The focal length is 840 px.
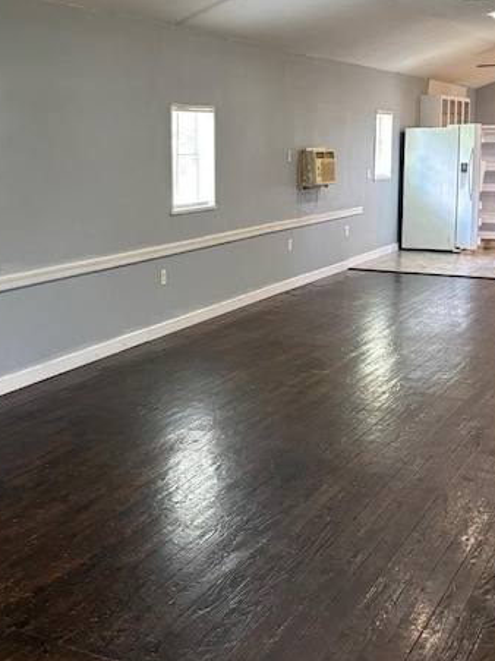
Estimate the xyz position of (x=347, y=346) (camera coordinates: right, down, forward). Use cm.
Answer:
(72, 11, 627)

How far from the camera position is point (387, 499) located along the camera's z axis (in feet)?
11.9

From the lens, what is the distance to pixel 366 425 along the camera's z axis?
4.55m

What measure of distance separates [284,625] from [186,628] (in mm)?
303

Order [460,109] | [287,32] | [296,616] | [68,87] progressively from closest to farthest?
[296,616] < [68,87] < [287,32] < [460,109]

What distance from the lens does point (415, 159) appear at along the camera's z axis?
11.2 m

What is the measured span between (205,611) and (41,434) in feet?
6.06

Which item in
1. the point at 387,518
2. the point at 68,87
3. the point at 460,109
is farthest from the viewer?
the point at 460,109

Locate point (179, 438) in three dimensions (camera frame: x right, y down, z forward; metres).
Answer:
(-0.35, 0.54, 4.29)

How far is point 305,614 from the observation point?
275 cm

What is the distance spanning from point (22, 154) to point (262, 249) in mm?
3506

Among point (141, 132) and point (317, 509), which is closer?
point (317, 509)

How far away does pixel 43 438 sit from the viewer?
423 centimetres

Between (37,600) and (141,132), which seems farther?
(141,132)

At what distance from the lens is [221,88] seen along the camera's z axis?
22.8 feet

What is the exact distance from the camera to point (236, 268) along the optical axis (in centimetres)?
758

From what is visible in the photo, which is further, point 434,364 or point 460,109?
point 460,109

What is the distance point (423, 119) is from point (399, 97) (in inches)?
34.4

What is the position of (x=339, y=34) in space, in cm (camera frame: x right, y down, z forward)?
(86, -278, 784)

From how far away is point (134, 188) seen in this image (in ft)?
19.5

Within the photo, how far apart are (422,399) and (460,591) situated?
7.00 ft

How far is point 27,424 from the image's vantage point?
4.44 metres

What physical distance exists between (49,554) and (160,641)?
69cm
